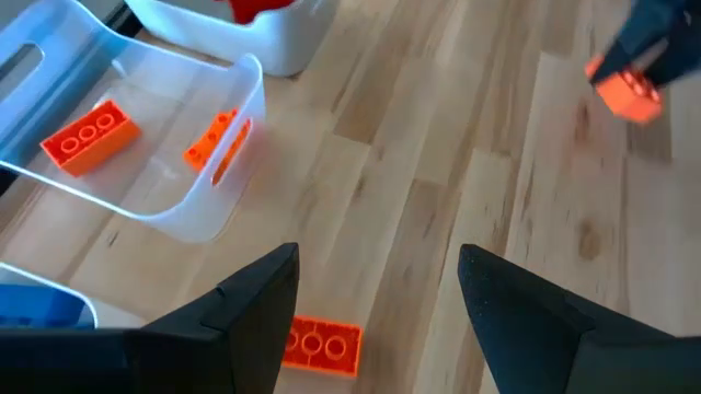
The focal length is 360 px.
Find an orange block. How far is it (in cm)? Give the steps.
Location: (322, 349)
Endpoints: (319, 371), (328, 321)
Size in the image = √((328 − 319)² + (371 − 321)²) = 51 px
Actual size ≈ 3.2 cm
Depth = focal length × actual size ÷ size in the image = 360 × 3.2 ÷ 51 = 22.6 cm
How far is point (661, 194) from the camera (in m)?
0.309
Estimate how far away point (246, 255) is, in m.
0.279
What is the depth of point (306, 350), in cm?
23.3
